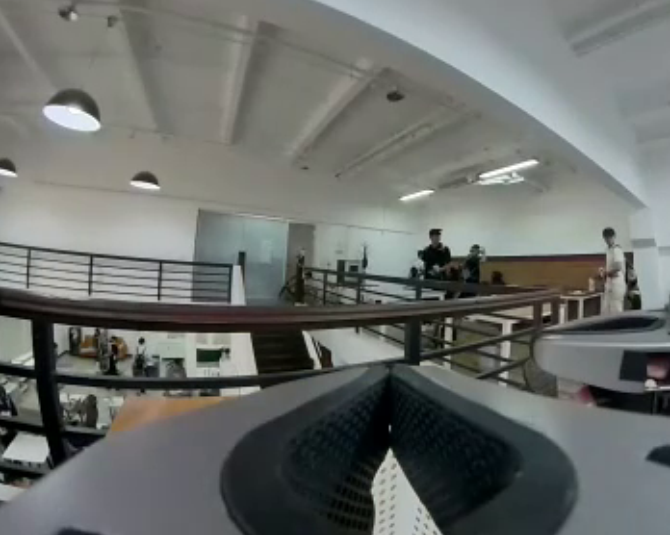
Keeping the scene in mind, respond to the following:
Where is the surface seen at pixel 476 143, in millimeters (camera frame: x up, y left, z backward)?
(2180, -2465, -4402)

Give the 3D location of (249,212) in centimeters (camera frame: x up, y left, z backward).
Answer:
(116.3, 188.6, -625.8)

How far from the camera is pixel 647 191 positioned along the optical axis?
2.803m

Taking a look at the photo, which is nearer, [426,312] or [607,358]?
[607,358]

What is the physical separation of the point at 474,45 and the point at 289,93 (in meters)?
3.455

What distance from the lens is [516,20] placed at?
56.82 inches

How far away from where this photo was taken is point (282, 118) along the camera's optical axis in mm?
4748

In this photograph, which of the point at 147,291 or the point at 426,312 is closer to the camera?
the point at 426,312

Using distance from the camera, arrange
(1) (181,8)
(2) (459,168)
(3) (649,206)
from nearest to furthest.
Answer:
(1) (181,8)
(3) (649,206)
(2) (459,168)

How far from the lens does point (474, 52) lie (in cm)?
120.5

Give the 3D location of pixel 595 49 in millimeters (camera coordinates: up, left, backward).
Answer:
(2111, -2502, -1634)

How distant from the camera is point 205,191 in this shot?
586.4cm

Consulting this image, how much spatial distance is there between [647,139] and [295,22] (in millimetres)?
5558

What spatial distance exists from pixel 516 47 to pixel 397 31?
1204 millimetres

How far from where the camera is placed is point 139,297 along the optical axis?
18.412ft

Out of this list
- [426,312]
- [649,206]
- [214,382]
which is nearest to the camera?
[214,382]

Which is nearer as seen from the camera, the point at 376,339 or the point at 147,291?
the point at 376,339

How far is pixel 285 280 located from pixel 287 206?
5.555 feet

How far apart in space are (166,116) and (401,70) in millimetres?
5255

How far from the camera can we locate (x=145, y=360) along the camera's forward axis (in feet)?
21.050

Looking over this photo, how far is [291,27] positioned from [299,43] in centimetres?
247.5

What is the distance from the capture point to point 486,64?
123.9cm

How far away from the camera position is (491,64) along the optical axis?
126.5cm
